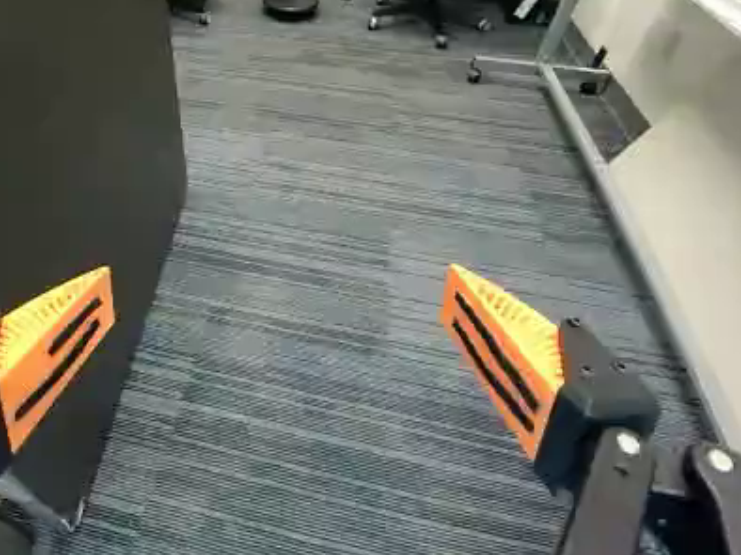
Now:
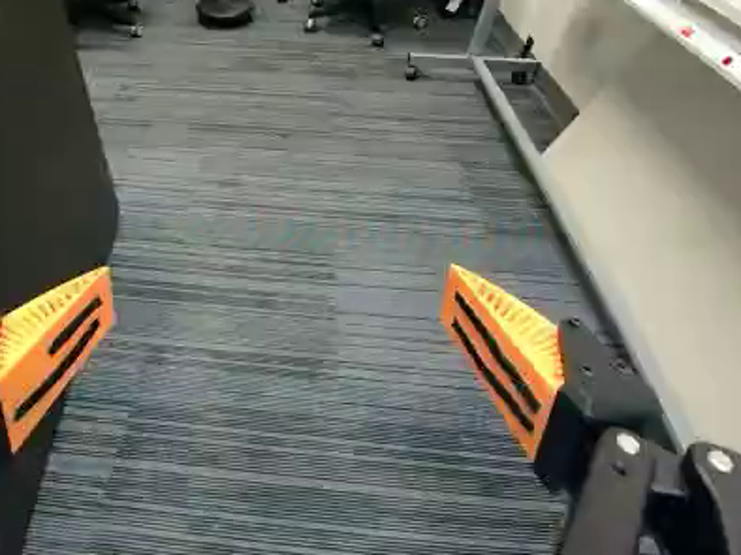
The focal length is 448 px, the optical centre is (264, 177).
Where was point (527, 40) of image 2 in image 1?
[600, 50]
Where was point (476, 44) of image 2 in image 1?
[545, 51]
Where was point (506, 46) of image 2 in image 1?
[577, 55]
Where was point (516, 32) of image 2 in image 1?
[588, 42]
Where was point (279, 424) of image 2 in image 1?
[333, 390]
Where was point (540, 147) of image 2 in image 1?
[606, 158]
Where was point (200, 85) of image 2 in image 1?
[265, 74]
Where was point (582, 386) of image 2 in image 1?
on the gripper
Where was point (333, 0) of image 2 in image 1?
[399, 0]
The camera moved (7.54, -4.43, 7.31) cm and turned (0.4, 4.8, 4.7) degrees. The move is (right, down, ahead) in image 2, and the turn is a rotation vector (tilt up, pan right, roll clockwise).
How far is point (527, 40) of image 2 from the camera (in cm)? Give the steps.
Match in image 1: (600, 50)
Lens distortion: small
With the camera's turn undone = (600, 50) rotated by (-0.4, -4.8, -4.7) degrees = (534, 36)
Parallax in x = 534 − 527 = 7 px, too small to triangulate
Estimated depth ≈ 206.5 cm
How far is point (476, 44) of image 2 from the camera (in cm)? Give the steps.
Match in image 1: (545, 51)
Lens distortion: small
With the camera's turn undone = (545, 51) rotated by (-0.4, -4.8, -4.7) degrees = (484, 40)
Parallax in x = 484 − 476 = 8 px, too small to triangulate
Estimated depth ≈ 191.8 cm
